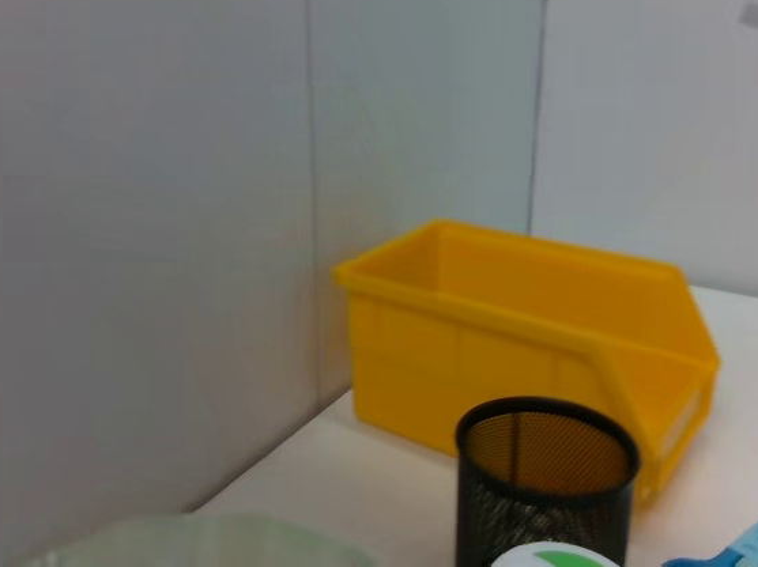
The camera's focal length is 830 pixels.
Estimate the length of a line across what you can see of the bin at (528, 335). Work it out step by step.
True size ≈ 25.9 cm
Edges: (334, 281), (709, 413)
Apparent size = √((709 - 334)² + (413 - 281)²) = 398 px
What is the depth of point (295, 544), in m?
0.398
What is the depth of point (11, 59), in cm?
35.9
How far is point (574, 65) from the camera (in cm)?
85.4
